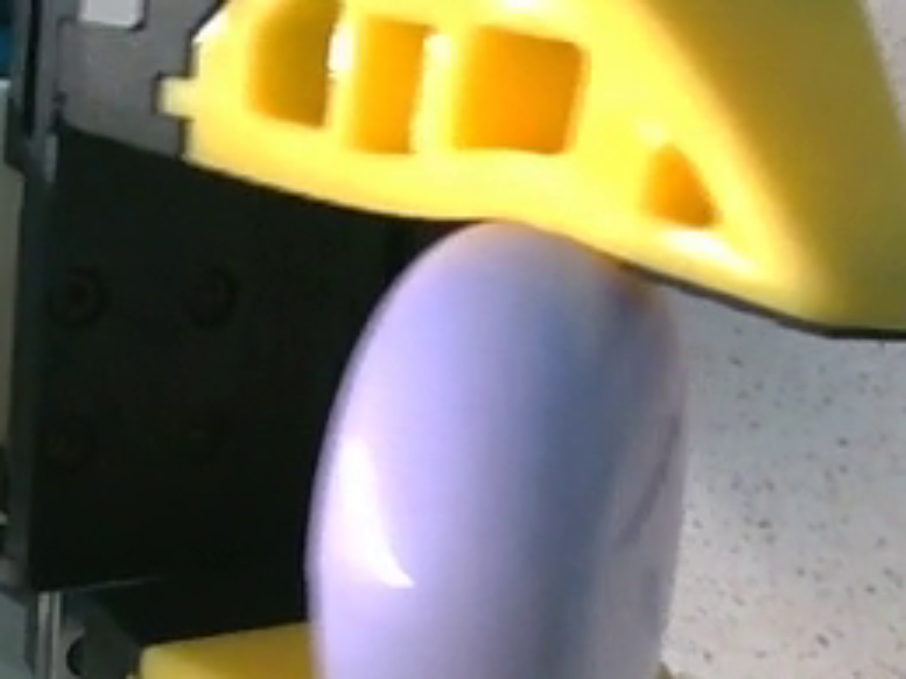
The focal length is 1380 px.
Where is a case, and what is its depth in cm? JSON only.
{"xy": [498, 526], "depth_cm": 8.9}
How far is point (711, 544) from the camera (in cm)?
43.6
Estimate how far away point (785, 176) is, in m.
0.091
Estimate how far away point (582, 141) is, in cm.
9.9
